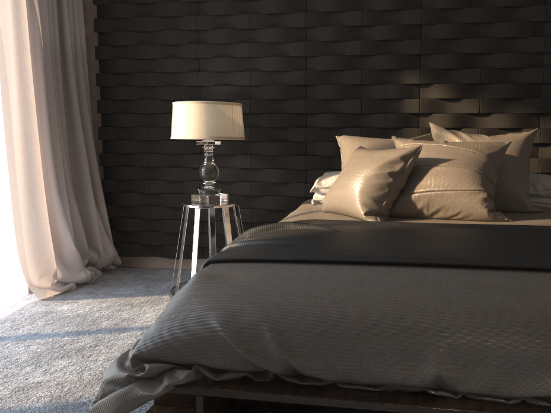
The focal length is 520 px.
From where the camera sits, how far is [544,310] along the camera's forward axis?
1458 mm

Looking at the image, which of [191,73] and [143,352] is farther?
[191,73]

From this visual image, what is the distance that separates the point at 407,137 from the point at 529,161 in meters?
0.90

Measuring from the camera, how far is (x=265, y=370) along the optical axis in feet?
5.41

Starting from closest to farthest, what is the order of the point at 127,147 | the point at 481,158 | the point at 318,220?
the point at 318,220 → the point at 481,158 → the point at 127,147

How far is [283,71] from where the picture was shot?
372 cm

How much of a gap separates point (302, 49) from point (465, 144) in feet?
4.86

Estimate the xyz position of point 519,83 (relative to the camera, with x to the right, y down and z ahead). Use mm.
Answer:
(1627, -823, 3315)

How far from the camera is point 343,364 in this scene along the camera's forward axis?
1.55 meters

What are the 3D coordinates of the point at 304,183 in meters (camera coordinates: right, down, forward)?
(0.21, -0.17, 3.76)

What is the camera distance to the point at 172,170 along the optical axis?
157 inches

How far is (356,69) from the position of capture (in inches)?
141

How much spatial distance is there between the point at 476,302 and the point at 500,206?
1.40m

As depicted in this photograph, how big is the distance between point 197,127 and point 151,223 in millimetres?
1244

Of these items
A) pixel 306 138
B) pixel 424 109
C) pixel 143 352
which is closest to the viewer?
pixel 143 352

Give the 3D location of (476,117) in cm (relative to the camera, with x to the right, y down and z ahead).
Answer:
(137, -61, 342)

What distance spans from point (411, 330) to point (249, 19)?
2.82 metres

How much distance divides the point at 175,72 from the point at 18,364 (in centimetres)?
225

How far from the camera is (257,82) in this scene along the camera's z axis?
12.3 feet

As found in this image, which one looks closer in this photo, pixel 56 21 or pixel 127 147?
pixel 56 21

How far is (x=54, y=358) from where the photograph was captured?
255cm

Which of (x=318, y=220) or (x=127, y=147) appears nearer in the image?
(x=318, y=220)

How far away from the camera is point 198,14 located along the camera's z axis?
3.83 metres
